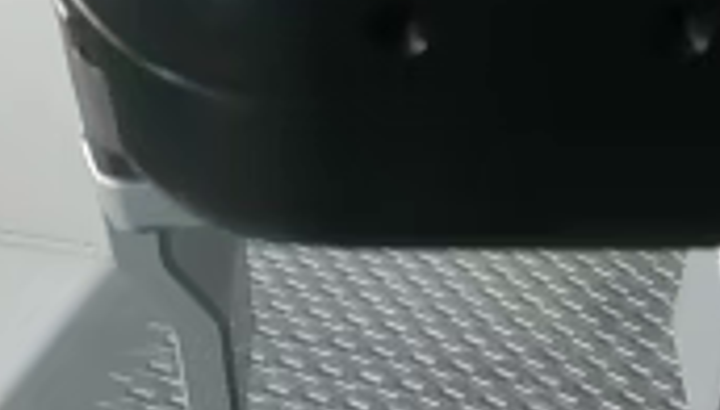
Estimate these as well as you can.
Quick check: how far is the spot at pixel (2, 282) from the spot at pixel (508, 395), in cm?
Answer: About 140.2 cm apart.
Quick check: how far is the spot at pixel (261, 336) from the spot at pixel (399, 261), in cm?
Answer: About 9.0 cm apart.
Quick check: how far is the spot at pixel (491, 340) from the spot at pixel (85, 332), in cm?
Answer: About 20.1 cm apart.
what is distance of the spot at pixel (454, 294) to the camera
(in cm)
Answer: That's 64.3 cm.
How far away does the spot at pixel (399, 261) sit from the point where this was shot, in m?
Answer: Estimated at 0.669 m.
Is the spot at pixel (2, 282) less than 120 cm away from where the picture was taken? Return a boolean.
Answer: false
